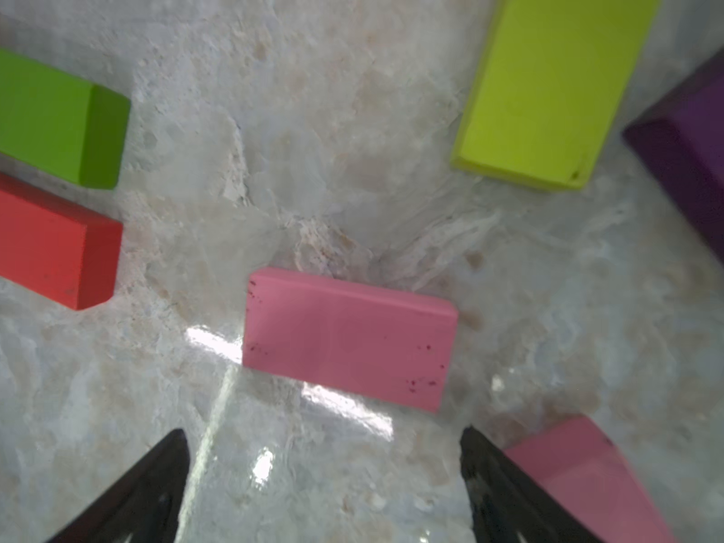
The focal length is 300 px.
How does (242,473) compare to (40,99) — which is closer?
(40,99)

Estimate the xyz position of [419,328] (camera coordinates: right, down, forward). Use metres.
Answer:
(0.016, 0.016, 0.092)

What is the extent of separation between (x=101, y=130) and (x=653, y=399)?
0.19 meters

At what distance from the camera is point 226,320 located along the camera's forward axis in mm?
111

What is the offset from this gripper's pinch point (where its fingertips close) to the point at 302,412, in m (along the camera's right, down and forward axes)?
(-0.013, 0.000, 0.021)

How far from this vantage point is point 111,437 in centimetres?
12.4

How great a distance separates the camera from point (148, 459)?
2.89 inches

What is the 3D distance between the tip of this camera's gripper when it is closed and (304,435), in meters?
0.03

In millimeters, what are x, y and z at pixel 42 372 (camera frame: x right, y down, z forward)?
(-144, 42, 122)

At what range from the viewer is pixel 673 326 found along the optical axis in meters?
0.10

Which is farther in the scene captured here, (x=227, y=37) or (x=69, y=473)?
(x=69, y=473)

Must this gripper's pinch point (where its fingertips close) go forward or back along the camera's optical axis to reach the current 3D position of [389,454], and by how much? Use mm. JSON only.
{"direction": "forward", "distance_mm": 21}

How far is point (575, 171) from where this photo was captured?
0.268 feet

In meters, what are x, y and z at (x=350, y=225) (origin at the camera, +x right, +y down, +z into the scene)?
(-0.005, -0.014, 0.102)

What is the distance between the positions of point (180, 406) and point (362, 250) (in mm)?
97

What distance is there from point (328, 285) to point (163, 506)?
0.234 ft

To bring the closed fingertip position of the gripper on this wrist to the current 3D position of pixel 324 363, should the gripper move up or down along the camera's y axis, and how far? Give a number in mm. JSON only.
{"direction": "up", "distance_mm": 23}

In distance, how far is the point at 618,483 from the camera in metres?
0.10

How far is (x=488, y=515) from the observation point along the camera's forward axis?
8.6 centimetres

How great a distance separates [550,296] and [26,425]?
227mm

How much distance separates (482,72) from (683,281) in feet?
0.27

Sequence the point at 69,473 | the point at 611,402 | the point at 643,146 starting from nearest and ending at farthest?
the point at 643,146 < the point at 611,402 < the point at 69,473

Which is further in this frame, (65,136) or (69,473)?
(69,473)

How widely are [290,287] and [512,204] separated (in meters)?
0.07

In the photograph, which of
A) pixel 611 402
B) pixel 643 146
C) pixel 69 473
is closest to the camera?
pixel 643 146

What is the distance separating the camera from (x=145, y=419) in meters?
0.12

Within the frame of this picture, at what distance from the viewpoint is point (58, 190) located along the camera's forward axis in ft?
0.35
